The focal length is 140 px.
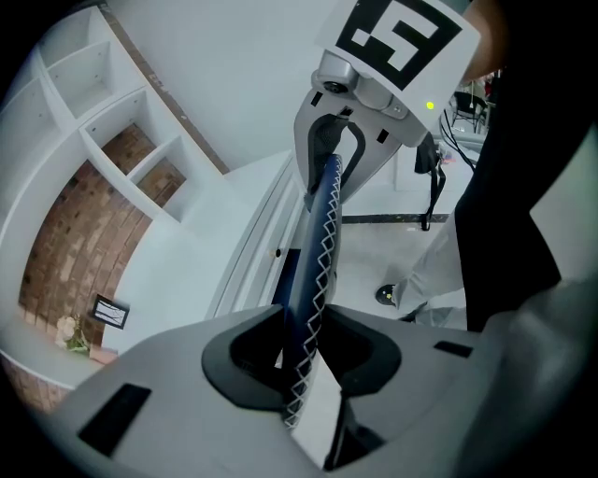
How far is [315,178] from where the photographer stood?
0.507ft

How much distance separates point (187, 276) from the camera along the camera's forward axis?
259 mm

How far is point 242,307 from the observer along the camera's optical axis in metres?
0.245

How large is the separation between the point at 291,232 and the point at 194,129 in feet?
3.141

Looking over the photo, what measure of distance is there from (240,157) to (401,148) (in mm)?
924

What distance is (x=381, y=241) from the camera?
891 mm

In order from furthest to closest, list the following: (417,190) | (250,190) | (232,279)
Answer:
(417,190) → (250,190) → (232,279)

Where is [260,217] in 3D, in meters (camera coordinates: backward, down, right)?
(-0.295, -0.041, -0.080)

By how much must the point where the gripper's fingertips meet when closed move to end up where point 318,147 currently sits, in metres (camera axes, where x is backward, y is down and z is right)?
(-0.026, -0.151, 0.014)

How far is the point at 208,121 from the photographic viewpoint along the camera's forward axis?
617mm

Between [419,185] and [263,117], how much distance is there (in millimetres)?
908

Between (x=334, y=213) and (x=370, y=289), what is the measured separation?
835 mm

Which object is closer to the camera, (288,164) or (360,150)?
(360,150)

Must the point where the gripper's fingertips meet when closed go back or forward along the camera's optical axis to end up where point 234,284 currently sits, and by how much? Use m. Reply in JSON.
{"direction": "forward", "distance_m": 0.124}

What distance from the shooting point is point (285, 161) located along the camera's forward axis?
0.379 metres

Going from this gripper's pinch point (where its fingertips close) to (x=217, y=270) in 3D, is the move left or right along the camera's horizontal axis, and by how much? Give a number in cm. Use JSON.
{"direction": "left", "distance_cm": 15.2}

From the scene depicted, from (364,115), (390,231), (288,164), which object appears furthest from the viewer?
(390,231)

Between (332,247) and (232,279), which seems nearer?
(332,247)

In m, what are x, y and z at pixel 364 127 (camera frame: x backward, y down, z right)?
(-0.093, -0.091, 0.056)

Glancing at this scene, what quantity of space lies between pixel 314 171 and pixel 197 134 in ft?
3.356

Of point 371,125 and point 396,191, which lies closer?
point 371,125

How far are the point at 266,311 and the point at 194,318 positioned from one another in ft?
0.674

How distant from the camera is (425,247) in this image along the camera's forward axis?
0.733 meters

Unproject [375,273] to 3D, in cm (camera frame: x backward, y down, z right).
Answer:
(-80.5, 22.7, 48.7)

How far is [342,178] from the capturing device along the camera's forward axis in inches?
5.63

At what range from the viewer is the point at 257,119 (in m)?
0.582

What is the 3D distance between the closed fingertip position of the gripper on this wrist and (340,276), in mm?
849
